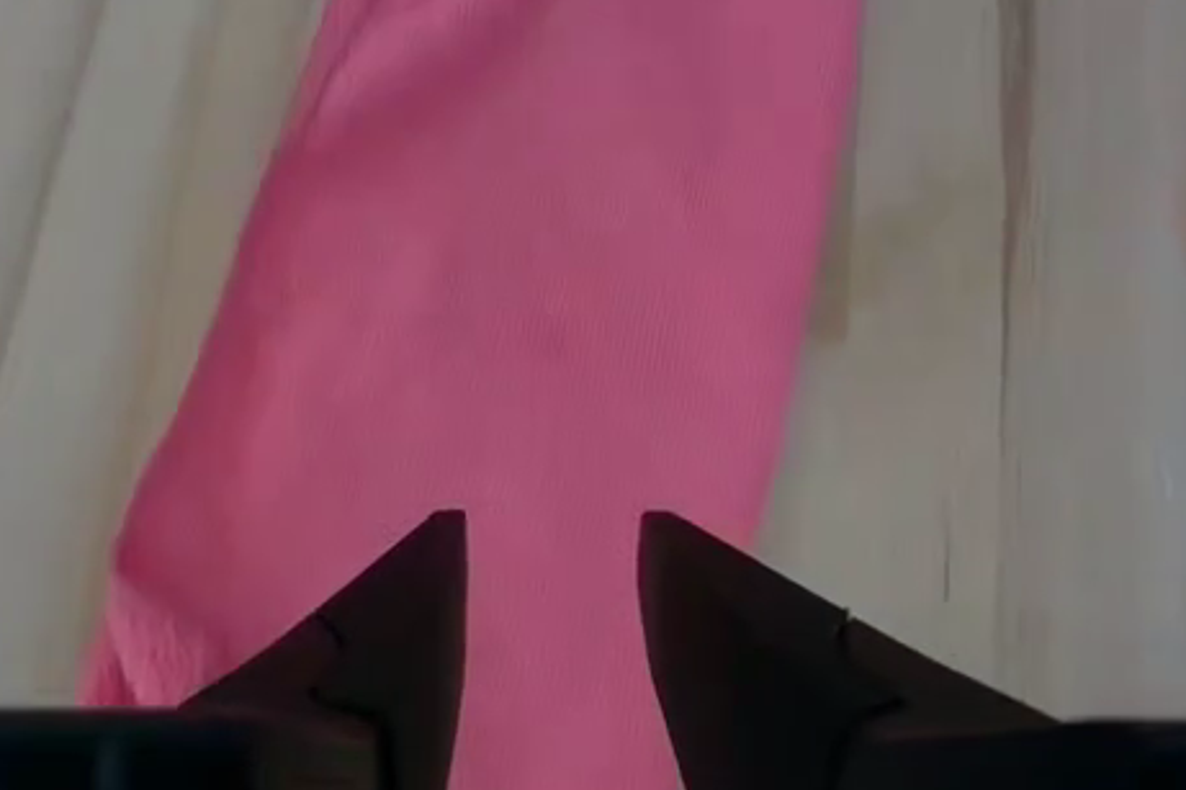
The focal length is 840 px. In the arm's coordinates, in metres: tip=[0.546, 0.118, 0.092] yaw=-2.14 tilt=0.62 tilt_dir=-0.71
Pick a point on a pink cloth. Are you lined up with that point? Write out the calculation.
Pink cloth: pixel (505, 340)
Where the gripper would land if it went straight down: (501, 593)
Gap right in the picture ≈ 0.001 m
Gap up in the picture ≈ 0.061 m
Picture right, in the arm's axes = (cos(yaw), sin(yaw)) = (cos(-2.14), sin(-2.14)) = (-0.539, -0.842)
Picture up, in the arm's axes = (-sin(yaw), cos(yaw)) = (0.842, -0.539)
Move = gap right * picture right + gap up * picture up = 0.001 * (-0.539, -0.842) + 0.061 * (0.842, -0.539) = (0.051, -0.034) m
Goal = tip + move = (0.546, 0.118) + (0.051, -0.034) = (0.597, 0.084) m
Distance to move = sqrt(0.051^2 + (-0.034)^2) = 0.061 m
Lined up (within 0.02 m)? 0.061 >= 0.02, so no
